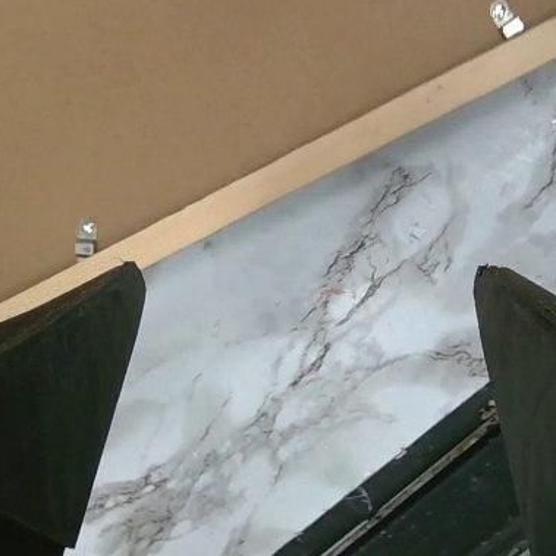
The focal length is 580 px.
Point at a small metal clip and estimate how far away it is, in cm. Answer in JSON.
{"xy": [506, 21], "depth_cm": 25.0}
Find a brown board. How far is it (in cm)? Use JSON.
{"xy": [106, 34], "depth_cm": 26.0}
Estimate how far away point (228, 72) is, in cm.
26.0
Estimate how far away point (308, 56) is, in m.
0.258
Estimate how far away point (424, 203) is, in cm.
28.9
